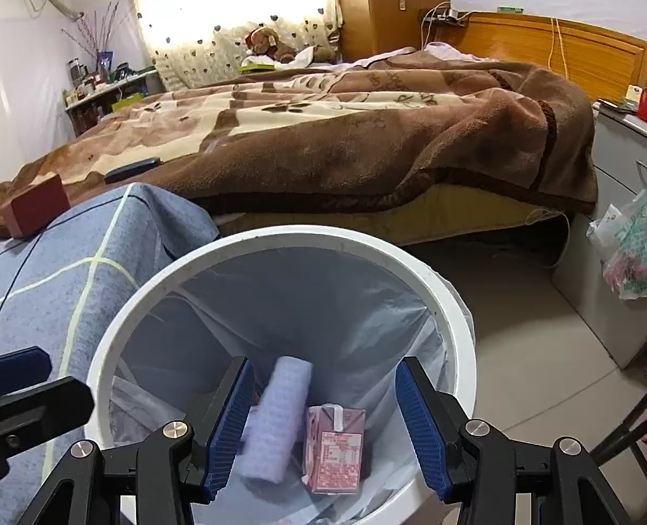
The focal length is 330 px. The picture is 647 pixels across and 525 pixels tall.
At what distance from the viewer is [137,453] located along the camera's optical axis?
6.1 centimetres

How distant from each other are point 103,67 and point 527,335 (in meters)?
3.062

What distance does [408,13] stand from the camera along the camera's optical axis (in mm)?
1520

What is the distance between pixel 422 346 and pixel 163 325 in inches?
7.68

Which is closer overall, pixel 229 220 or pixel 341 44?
pixel 229 220

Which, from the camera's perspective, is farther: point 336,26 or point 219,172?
point 336,26

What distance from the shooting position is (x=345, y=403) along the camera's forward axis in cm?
27.7

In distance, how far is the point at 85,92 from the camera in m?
1.707

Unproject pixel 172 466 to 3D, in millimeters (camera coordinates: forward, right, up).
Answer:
(59, -34, -45)

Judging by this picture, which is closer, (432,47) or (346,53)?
(432,47)

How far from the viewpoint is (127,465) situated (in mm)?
61

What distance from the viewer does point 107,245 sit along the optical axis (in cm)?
30.3

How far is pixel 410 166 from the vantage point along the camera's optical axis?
0.597m

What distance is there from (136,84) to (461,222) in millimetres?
2335

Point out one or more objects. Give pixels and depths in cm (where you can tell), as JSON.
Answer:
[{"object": "pale tiled floor", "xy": [533, 357], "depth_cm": 67.8}, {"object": "bed", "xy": [356, 142], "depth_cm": 59.5}, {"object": "dotted curtain", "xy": [226, 2]}]

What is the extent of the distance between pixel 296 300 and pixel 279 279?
0.024 meters

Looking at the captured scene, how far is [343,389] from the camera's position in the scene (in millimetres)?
277

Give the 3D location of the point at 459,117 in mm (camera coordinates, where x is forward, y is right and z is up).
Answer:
(618, 287, 313)
